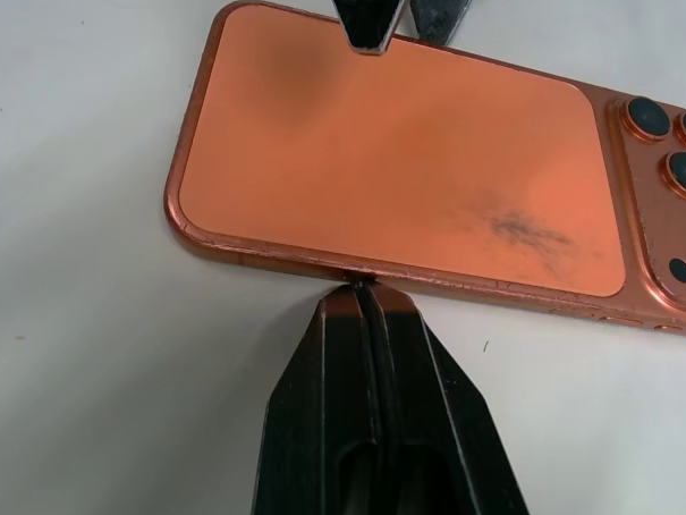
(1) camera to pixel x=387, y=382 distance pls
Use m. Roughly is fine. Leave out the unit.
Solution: 0.06
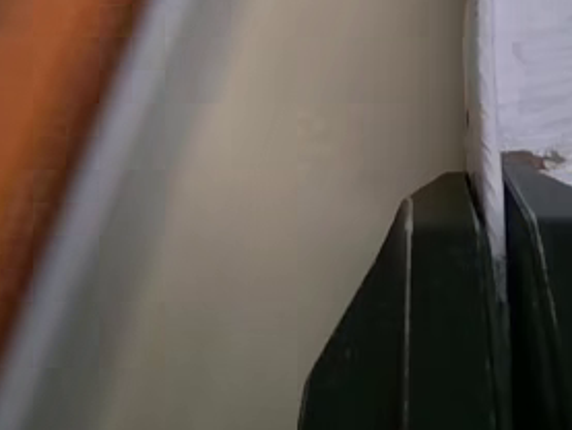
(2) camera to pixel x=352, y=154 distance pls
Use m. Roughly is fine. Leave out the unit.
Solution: 0.13
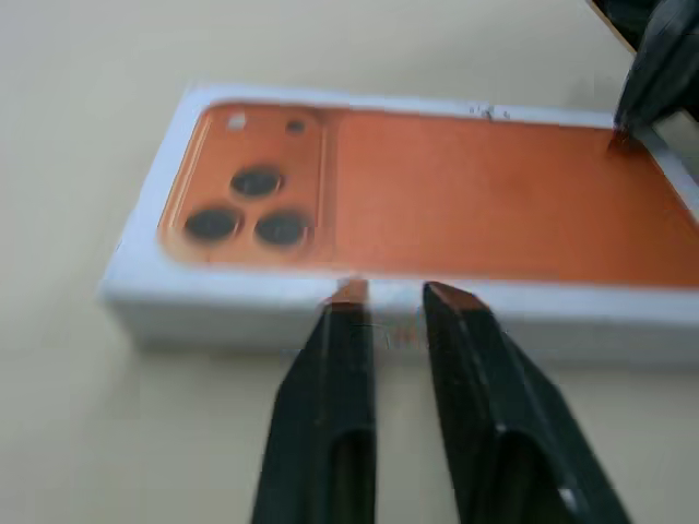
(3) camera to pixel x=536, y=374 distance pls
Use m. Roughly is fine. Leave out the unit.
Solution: 0.07
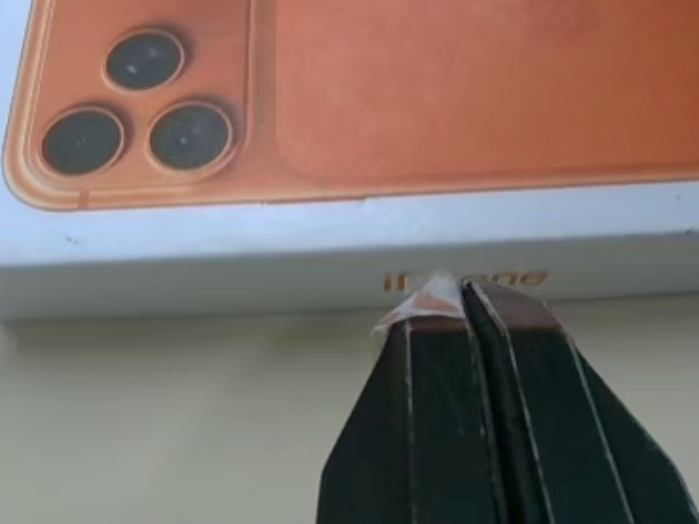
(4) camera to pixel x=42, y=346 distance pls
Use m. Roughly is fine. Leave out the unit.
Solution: 0.15
